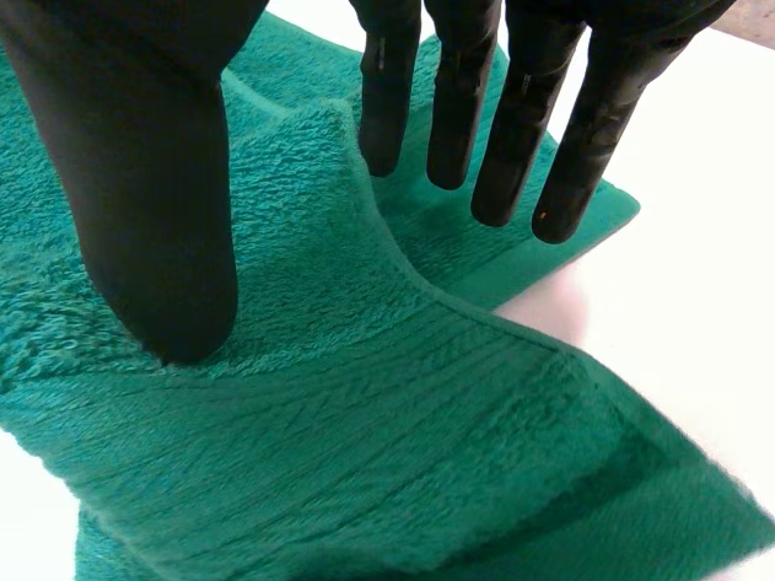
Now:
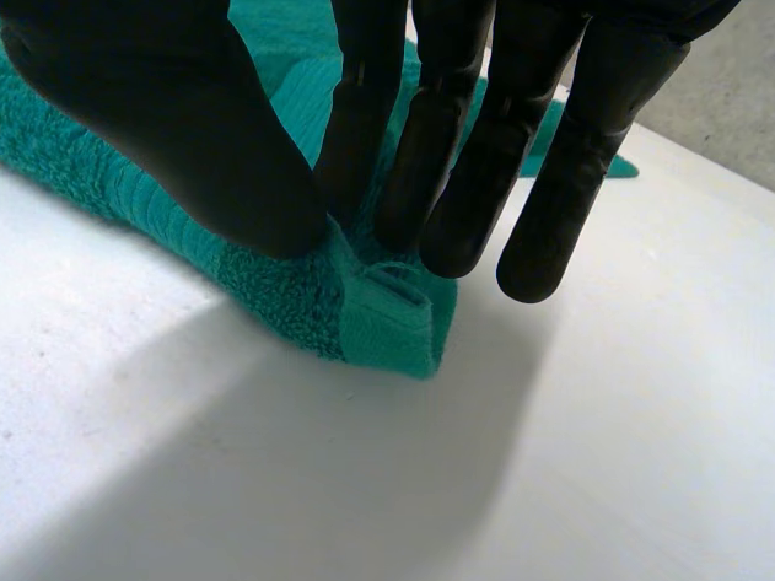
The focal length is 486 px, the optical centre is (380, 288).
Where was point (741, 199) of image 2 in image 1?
out of view
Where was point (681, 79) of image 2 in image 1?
out of view
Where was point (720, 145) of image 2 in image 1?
out of view
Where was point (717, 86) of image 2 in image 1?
out of view
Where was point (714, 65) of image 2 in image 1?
out of view
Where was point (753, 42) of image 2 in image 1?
out of view
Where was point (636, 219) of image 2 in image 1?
out of view
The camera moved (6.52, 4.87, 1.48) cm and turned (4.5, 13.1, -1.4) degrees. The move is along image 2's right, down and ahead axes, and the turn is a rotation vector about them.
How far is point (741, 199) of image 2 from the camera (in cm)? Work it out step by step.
Same point in image 1: out of view, so can't triangulate
Depth ≈ 42.2 cm
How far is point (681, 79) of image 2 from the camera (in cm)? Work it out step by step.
Same point in image 1: out of view, so can't triangulate
Depth ≈ 51.7 cm
